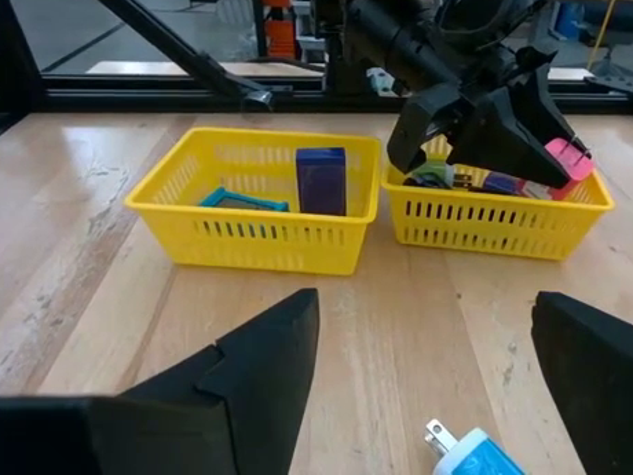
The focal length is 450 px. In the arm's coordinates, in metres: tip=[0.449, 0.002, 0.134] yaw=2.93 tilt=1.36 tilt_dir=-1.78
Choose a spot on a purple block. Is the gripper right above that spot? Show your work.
Purple block: pixel (321, 179)
Where the gripper would land: below the picture
Gap right in the picture: about -0.052 m
Gap up in the picture: about 0.196 m
Picture right, in the arm's axes = (cos(yaw), sin(yaw)) = (cos(2.93), sin(2.93)) = (-0.978, 0.210)
Picture up, in the arm's axes = (-sin(yaw), cos(yaw)) = (-0.210, -0.978)
Move = gap right * picture right + gap up * picture up = -0.052 * (-0.978, 0.210) + 0.196 * (-0.210, -0.978) = (0.010, -0.203) m
Goal = tip + move = (0.449, 0.002) + (0.010, -0.203) = (0.459, -0.201) m
Distance to move = sqrt(0.010^2 + (-0.203)^2) = 0.203 m
Lined up (within 0.02 m)? 0.203 >= 0.02, so no
